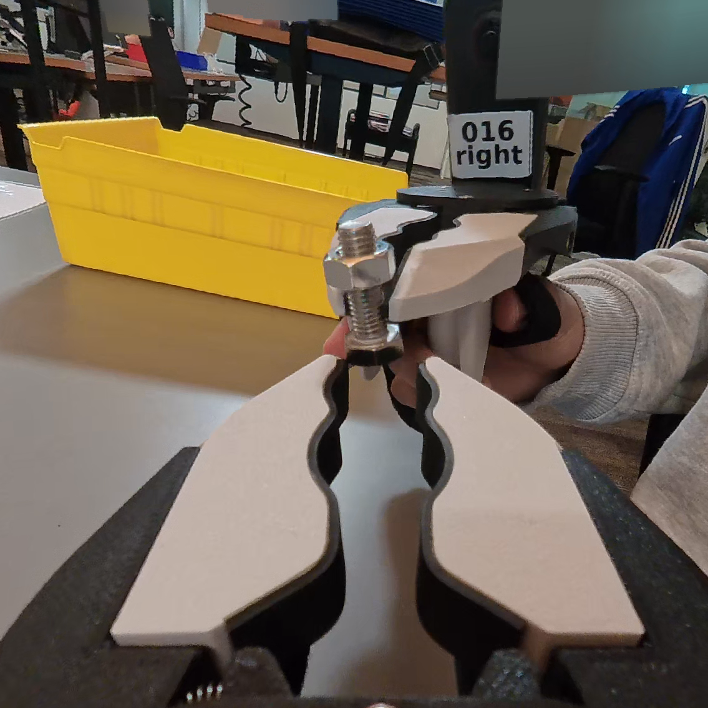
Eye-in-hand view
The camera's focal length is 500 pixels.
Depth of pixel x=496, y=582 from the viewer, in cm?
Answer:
6.6 cm
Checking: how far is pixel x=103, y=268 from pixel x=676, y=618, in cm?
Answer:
47.3 cm
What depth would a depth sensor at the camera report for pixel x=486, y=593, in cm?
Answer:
6.4 cm
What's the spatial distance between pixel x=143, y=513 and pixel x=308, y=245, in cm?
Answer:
34.4 cm
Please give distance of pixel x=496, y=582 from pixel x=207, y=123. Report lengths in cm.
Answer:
430.4 cm
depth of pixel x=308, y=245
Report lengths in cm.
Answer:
40.7 cm
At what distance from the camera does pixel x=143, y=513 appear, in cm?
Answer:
8.1 cm
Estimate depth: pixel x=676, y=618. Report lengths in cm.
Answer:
5.9 cm
